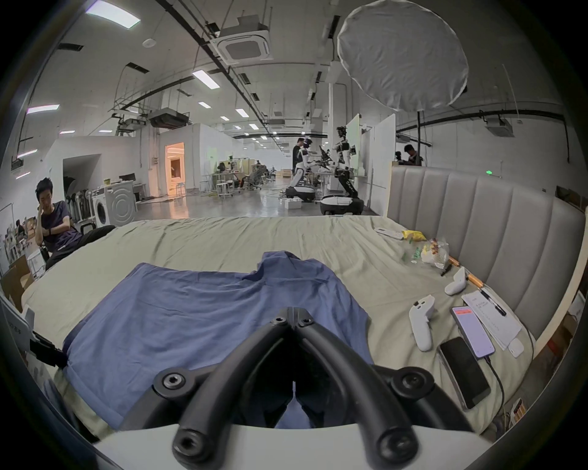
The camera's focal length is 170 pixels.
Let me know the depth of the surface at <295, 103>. Looks like 628.3 centimeters.
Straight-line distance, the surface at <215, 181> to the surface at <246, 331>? I'd say 696.2 centimeters.
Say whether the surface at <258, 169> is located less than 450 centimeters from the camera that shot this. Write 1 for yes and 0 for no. 0
